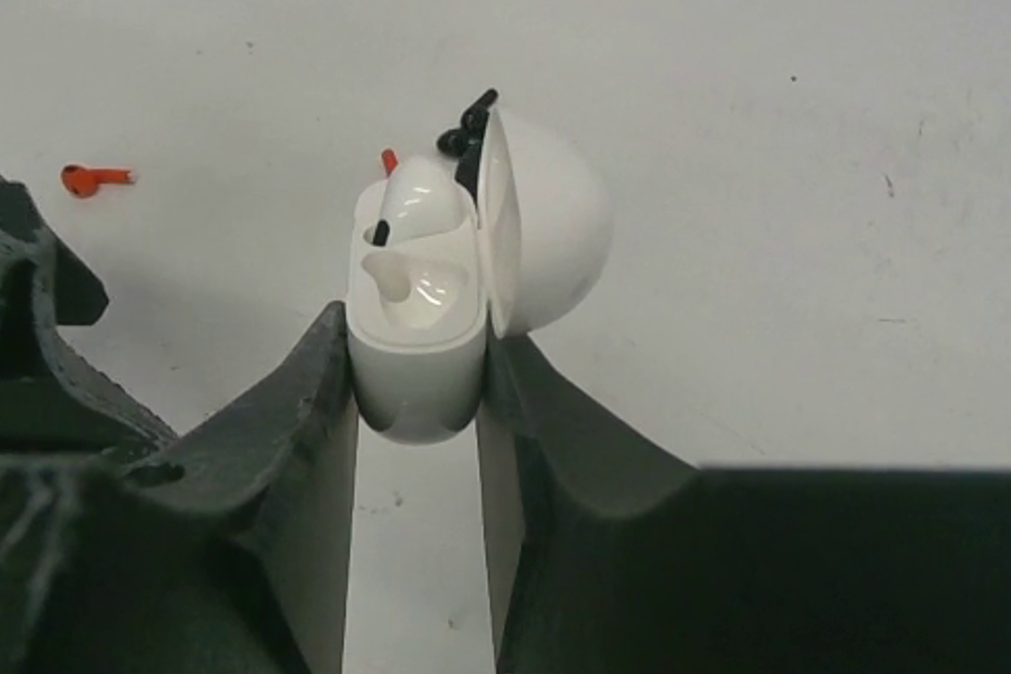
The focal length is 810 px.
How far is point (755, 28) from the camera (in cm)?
41.2
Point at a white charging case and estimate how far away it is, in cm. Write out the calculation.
Pixel: (511, 268)
Opposite edges: (354, 374), (568, 142)
Apparent size = √((568 - 354)² + (374 - 142)²) = 316 px
Real size ≈ 4.6 cm
Depth = focal length · real size / apparent size = 810 · 4.6 / 316 = 11.8 cm
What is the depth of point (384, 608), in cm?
25.8
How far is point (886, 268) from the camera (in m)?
0.318
